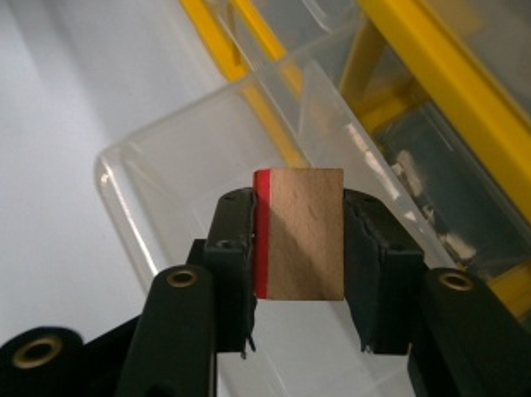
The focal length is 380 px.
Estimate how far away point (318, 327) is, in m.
0.29
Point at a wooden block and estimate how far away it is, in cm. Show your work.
Location: (298, 220)
Endpoints: (299, 169), (299, 299)
Apparent span = 299 - 169 = 130 px
Actual span ≈ 2.9 cm
Depth = focal length × actual span / apparent span = 380 × 2.9 / 130 = 8.5 cm
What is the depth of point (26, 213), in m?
0.31
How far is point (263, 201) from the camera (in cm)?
8.5
